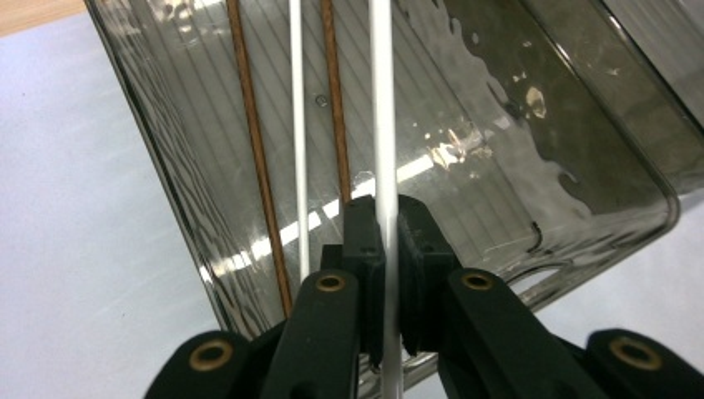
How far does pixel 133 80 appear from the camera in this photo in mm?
129

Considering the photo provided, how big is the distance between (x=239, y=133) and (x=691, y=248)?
0.262 meters

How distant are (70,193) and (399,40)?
0.202 m

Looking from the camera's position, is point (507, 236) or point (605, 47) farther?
point (507, 236)

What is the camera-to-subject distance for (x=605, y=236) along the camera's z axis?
14.1cm

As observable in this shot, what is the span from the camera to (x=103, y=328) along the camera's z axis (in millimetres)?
169

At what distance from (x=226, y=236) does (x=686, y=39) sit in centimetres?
31.5

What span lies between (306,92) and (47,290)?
6.46 inches

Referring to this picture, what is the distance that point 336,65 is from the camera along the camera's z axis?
209 mm

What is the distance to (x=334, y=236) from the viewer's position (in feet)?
0.612

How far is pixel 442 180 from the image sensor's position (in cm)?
19.9

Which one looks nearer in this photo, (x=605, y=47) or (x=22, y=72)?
(x=605, y=47)

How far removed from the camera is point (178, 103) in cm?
19.8

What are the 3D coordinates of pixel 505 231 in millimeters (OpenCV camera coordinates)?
(84, 18, 195)

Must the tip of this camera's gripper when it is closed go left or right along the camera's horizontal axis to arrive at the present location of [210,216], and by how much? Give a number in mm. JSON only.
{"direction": "left", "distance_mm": 69}

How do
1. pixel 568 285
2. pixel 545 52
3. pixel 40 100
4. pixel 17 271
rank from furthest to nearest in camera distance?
1. pixel 40 100
2. pixel 17 271
3. pixel 545 52
4. pixel 568 285

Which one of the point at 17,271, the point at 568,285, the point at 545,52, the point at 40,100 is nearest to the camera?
the point at 568,285

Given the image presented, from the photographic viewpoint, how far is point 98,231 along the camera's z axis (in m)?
0.180

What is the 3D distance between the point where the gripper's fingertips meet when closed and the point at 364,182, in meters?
0.084

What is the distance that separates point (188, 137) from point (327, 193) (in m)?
0.082

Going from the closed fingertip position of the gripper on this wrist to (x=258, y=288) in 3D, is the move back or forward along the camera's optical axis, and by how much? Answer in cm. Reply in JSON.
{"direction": "forward", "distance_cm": 6.3}

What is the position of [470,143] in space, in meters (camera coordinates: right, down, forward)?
(0.069, -0.032, 0.205)

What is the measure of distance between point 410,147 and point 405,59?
0.057 m

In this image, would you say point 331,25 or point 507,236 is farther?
point 331,25

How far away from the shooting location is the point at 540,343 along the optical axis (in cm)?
5.4

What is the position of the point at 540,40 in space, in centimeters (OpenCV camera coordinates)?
(7.7, -6.4, 14.5)

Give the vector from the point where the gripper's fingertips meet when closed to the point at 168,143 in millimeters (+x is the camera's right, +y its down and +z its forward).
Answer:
(-81, -28, 26)
